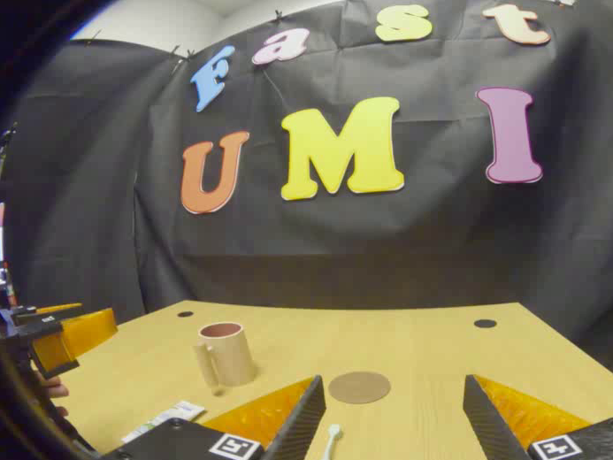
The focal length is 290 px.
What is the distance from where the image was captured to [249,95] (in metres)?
0.952

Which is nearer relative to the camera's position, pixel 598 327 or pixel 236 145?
pixel 598 327

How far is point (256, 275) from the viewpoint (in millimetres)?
811

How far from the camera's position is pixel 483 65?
564 mm

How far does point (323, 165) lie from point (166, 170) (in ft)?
2.517

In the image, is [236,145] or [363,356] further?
[236,145]

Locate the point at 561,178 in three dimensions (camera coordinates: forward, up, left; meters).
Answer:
(0.460, 0.165, -0.582)

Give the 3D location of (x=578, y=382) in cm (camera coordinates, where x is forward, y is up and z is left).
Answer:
(18.4, -22.8, -33.2)

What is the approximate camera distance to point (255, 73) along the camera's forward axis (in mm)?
962

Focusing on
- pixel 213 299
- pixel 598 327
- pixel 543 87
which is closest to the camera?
pixel 598 327

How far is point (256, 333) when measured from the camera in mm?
586

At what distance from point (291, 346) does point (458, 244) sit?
456mm

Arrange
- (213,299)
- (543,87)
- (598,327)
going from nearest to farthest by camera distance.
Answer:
(598,327), (543,87), (213,299)

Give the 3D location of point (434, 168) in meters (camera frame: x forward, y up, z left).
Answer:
(0.611, 0.173, -0.295)

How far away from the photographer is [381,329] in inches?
20.88

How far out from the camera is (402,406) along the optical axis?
26.6cm

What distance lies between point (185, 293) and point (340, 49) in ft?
3.658

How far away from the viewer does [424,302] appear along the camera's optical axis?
2.087 feet

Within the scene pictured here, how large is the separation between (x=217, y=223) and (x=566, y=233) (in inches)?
39.16

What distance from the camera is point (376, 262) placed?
676 mm

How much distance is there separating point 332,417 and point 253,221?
64.4 centimetres

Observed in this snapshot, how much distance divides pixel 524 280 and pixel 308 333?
53.6 centimetres

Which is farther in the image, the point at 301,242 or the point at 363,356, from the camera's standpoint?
the point at 301,242
